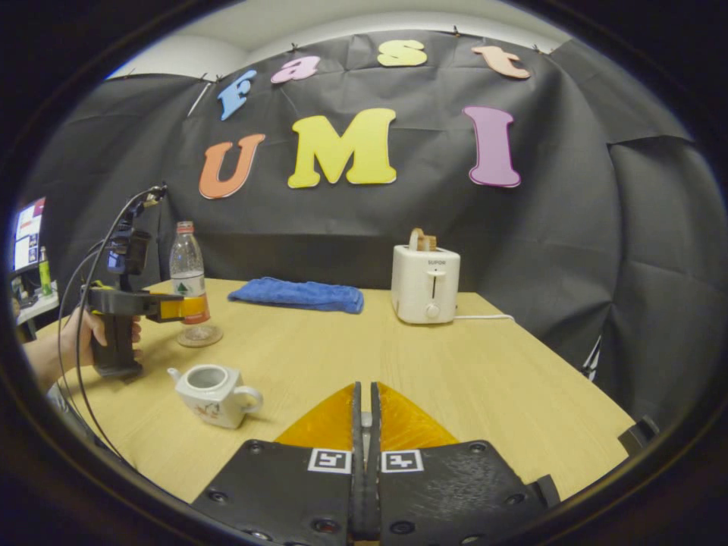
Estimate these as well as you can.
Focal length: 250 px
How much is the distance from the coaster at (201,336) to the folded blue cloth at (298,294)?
Approximately 29.4 cm.
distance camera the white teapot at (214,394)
Approximately 15.8 cm.
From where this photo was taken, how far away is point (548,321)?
Approximately 57.3 cm.
